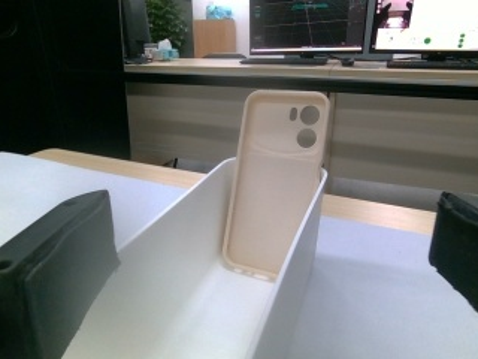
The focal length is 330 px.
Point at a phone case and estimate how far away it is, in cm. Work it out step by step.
Location: (284, 118)
Edges: (262, 274), (290, 91)
Apparent span = √((290 − 262)² + (274 − 91)²) = 185 px
True span ≈ 17.1 cm
Depth = focal length × true span ÷ apparent span = 330 × 17.1 ÷ 185 = 30.5 cm
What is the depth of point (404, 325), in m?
0.254
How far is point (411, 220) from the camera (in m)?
0.414
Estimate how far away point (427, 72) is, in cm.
114.2
